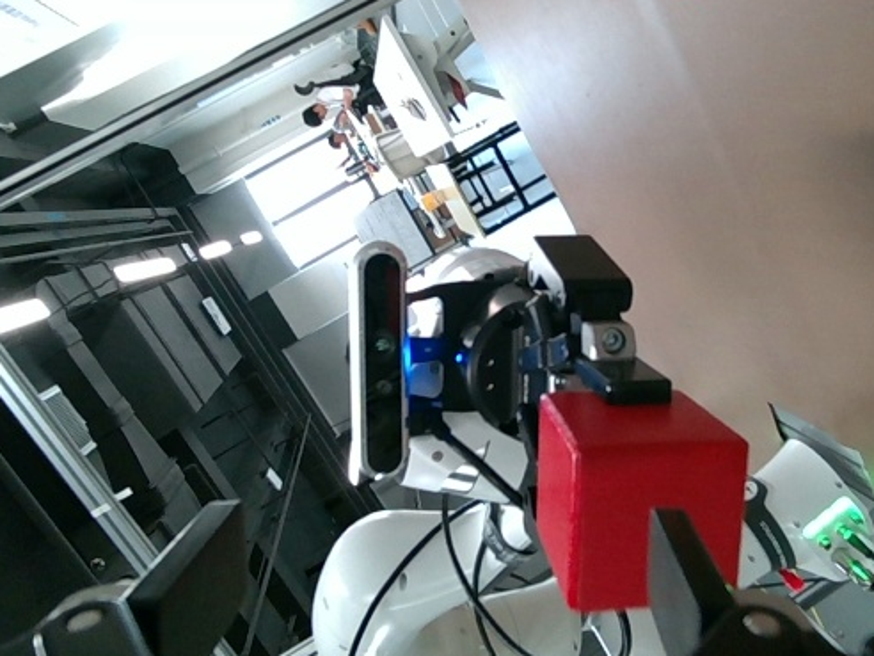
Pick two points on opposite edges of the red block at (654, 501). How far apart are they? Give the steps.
True size ~ 7.5 cm
Edge pixels: (539, 501), (741, 501)
Size in pixels = 741 - 539 = 202 px
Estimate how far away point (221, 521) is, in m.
0.138
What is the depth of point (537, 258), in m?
0.357
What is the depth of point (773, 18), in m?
0.573
